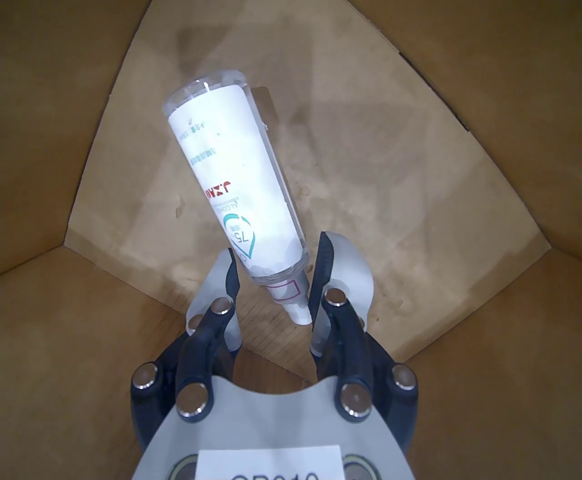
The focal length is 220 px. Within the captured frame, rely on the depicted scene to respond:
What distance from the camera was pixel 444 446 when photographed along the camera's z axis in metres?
0.139

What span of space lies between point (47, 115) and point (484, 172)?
24.6cm

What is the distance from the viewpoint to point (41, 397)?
103 millimetres

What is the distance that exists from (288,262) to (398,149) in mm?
97

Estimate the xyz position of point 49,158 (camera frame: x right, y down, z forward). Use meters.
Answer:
(-0.122, -0.048, 0.115)

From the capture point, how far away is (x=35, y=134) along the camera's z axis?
9.9 cm

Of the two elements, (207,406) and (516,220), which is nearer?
(207,406)

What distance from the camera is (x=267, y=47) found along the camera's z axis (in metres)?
0.110

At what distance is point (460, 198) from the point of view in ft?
0.459

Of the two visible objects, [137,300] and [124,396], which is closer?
[124,396]

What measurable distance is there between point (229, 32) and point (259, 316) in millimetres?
182

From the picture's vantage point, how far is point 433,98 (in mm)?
116

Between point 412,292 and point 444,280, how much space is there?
2.6 centimetres

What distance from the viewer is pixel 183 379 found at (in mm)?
68

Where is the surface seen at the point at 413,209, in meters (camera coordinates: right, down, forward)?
(0.091, -0.023, 0.143)

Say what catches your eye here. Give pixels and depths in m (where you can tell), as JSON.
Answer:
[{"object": "brown box floor", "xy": [386, 192], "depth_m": 0.139}, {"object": "clear bottle", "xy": [227, 182]}]

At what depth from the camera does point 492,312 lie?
0.537 ft

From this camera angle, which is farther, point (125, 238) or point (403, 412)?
point (125, 238)
